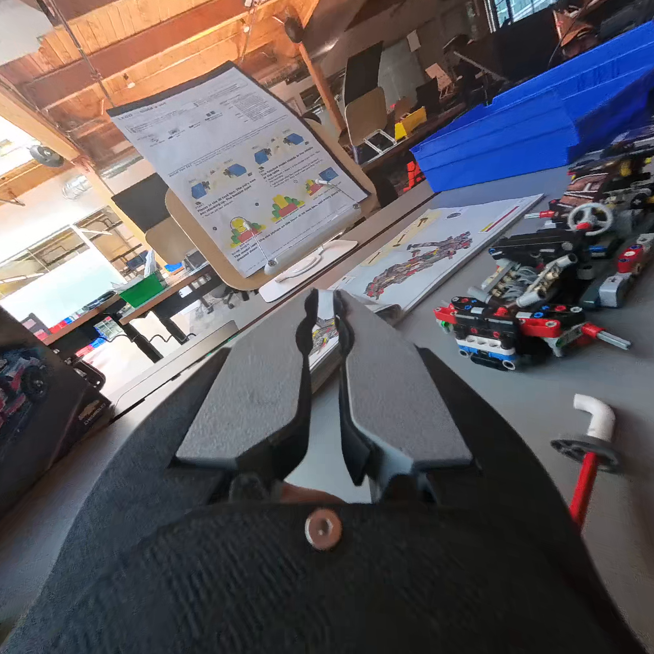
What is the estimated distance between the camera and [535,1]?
4.56 metres

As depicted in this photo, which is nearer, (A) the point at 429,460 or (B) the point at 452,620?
(B) the point at 452,620

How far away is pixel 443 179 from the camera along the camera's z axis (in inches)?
23.19

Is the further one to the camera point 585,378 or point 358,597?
point 585,378

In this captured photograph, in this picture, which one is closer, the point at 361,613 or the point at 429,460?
the point at 361,613

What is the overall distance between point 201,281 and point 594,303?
70.87 inches

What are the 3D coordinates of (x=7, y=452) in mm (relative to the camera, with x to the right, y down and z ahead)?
(-447, 173, 426)

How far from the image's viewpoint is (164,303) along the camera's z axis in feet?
5.60

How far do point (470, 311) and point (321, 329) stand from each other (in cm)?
16.0

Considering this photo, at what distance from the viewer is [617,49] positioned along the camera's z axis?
432mm

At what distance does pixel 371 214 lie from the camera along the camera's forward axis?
7.199ft

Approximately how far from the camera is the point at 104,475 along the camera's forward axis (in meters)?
0.06

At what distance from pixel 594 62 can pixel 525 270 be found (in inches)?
20.87

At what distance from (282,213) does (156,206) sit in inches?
48.62

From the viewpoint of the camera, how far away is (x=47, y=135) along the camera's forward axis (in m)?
3.96

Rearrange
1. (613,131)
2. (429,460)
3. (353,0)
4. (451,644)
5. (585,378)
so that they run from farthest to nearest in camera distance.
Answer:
(353,0) > (613,131) > (585,378) > (429,460) > (451,644)

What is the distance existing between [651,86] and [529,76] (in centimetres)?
42.9

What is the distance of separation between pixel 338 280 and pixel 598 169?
1.046 ft

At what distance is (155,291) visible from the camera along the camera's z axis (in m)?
1.69

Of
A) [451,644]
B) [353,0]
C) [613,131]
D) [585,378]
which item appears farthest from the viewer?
[353,0]

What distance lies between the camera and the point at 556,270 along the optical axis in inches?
7.80

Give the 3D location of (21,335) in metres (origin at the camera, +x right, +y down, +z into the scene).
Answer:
(-0.489, 0.010, 0.481)

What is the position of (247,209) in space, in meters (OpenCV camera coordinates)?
(-0.140, -0.209, 0.519)
